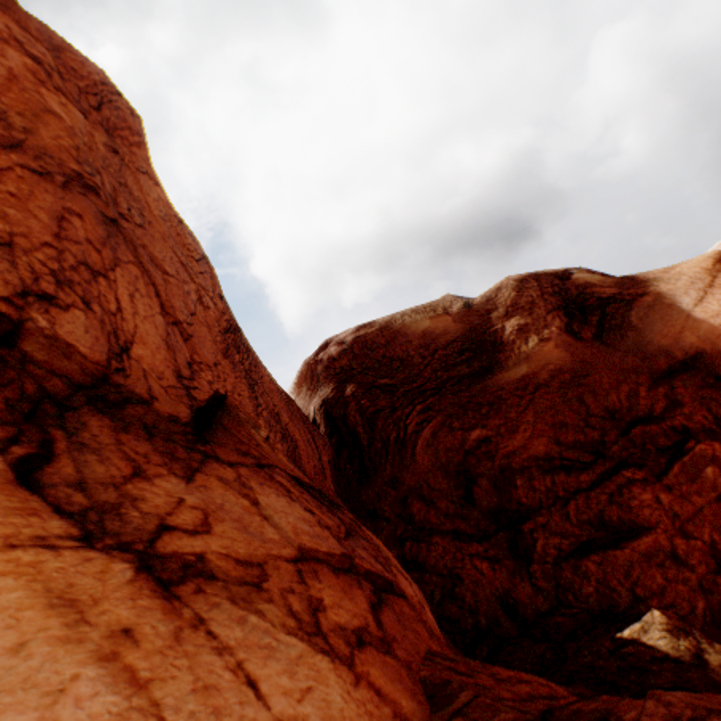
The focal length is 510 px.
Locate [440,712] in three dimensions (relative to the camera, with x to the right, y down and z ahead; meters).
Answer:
(0.63, 2.84, 4.01)

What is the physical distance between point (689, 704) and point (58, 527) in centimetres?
384

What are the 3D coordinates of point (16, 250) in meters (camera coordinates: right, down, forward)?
(-3.87, -1.22, 5.42)

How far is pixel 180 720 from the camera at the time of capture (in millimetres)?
2686

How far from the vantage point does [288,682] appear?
333 centimetres

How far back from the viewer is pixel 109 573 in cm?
333

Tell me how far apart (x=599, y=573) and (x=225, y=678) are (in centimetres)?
1144

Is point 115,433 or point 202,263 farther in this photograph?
point 202,263

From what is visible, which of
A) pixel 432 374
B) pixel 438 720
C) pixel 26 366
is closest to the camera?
pixel 438 720

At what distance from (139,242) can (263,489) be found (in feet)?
17.4

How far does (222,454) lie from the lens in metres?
6.18

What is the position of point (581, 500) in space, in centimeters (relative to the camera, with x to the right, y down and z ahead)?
(521, 340, 1261)

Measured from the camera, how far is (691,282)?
1468 cm

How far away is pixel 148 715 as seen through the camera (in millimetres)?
2626

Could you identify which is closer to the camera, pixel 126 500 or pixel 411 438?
pixel 126 500

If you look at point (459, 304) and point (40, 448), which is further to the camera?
point (459, 304)

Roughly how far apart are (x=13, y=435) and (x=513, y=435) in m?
12.0

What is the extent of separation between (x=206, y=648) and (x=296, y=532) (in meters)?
2.19

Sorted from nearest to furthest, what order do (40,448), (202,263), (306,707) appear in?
(306,707)
(40,448)
(202,263)

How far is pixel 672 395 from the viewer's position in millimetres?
13134

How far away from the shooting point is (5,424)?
4228 mm

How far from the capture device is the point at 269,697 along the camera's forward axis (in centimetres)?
313

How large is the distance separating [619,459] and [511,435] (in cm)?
249
